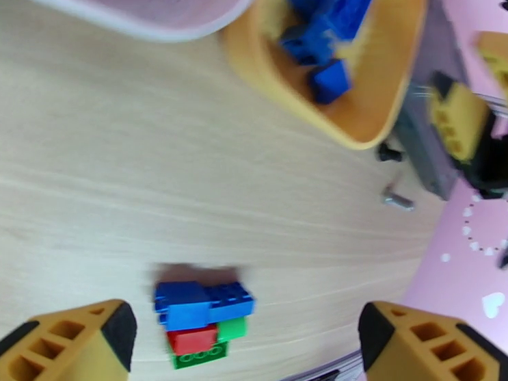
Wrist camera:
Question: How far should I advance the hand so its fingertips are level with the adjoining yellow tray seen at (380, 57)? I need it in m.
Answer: 0.22

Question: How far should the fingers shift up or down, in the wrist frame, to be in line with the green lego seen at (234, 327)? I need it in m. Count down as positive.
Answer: +0.17

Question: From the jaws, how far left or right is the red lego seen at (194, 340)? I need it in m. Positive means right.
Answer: -0.05

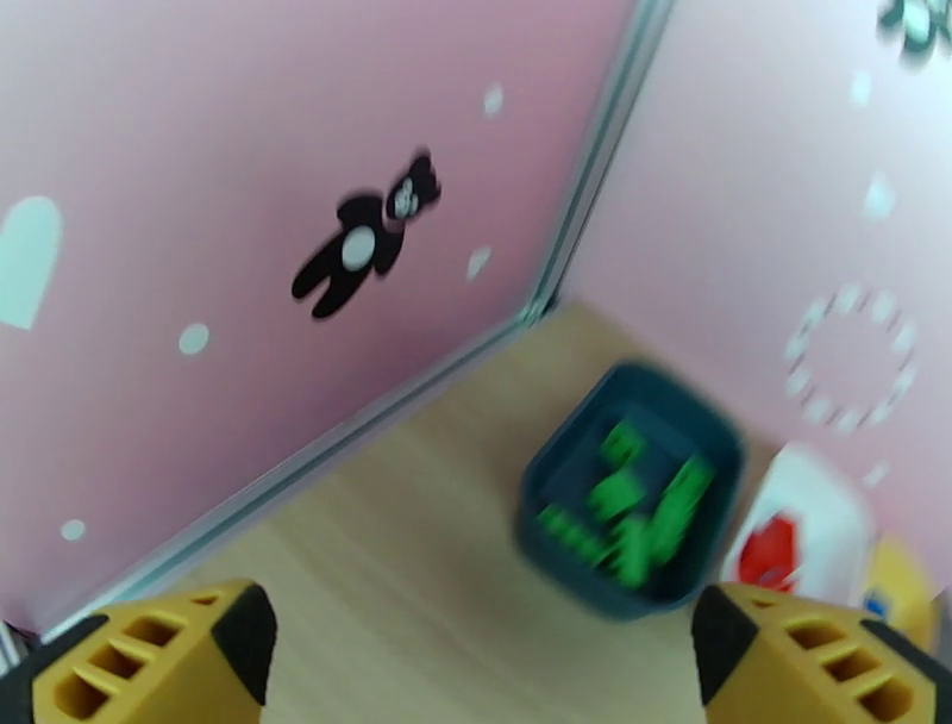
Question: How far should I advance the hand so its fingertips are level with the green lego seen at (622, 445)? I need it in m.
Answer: 0.31

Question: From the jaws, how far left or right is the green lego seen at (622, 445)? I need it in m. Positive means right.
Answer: +0.13

